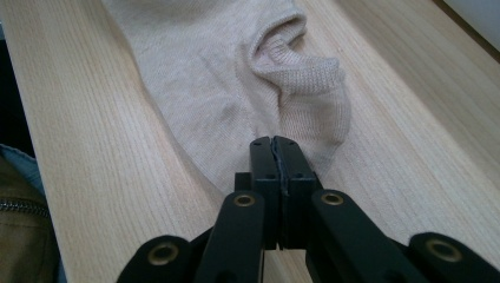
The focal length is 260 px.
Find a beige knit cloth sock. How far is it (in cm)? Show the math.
Pixel: (238, 91)
Edge pixels: (161, 112), (291, 46)
Size in pixels = sqrt((291 - 161)**2 + (112 - 46)**2) = 146 px
True size ~ 6.9 cm
Depth = focal length * true size / size in pixels = 260 * 6.9 / 146 = 12.3 cm
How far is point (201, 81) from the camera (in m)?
0.13
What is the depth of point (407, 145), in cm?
11.5
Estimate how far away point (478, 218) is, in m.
0.10
